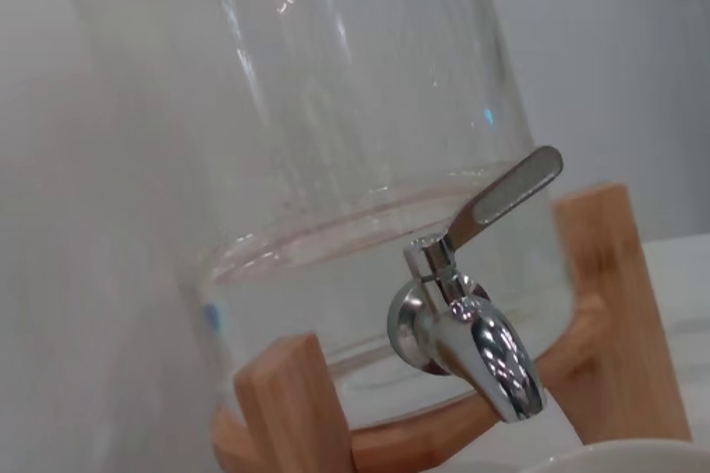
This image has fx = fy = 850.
the spout at (476, 343) how wide
Answer in a sentence. Measured across, the spout at (476, 343) comes to 0.7 inches.
Tell me the actual length of the spout at (476, 343). Answer in a sentence. The real-world length of the spout at (476, 343) comes to approximately 1.4 inches.
